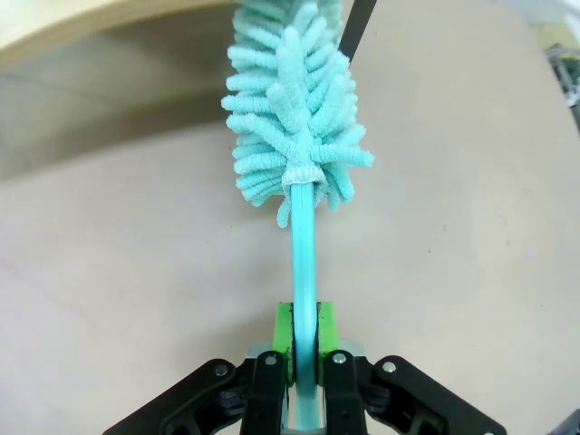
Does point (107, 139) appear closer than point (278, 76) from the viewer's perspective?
No

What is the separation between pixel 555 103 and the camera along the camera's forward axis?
31.3 cm

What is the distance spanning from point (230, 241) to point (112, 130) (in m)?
0.144

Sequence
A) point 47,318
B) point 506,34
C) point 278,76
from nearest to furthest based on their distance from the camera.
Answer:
point 278,76
point 47,318
point 506,34

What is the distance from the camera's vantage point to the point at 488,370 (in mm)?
248

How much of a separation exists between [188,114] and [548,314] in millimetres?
413

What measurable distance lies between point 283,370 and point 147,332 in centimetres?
17.3

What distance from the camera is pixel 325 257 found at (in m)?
0.249

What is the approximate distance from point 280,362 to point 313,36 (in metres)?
0.124

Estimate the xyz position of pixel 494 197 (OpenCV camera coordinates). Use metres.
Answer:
(0.202, -0.026, 0.274)

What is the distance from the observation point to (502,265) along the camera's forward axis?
265 millimetres

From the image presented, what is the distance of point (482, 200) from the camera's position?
0.272 metres

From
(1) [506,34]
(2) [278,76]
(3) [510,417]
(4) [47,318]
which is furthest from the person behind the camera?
(1) [506,34]

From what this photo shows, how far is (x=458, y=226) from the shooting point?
0.870 feet

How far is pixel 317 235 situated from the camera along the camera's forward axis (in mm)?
251

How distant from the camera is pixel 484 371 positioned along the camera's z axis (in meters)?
0.248

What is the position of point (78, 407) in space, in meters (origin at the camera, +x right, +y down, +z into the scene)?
(-0.180, 0.158, 0.208)

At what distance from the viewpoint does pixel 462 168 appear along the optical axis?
275mm

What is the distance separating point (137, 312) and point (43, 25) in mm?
205

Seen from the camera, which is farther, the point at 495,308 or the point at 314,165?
the point at 495,308

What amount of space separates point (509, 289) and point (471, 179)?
0.114 m

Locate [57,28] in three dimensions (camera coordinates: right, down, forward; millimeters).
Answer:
(-96, -82, 94)
